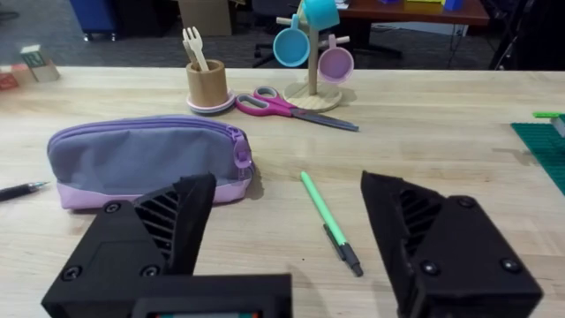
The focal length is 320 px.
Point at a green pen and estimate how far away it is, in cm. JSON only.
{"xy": [328, 220], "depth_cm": 34.5}
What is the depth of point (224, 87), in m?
0.511
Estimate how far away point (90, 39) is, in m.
3.165
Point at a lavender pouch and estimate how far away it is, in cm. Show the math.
Position in the image: (148, 163)
Endpoints: (50, 166), (252, 156)
Size in pixels = sqrt((252 - 50)^2 + (166 - 156)^2) = 202 px
Real size: about 21.5 cm
Distance from the camera = focal length * real size / size in pixels = 320 * 21.5 / 202 = 34.1 cm
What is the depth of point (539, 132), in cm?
46.4
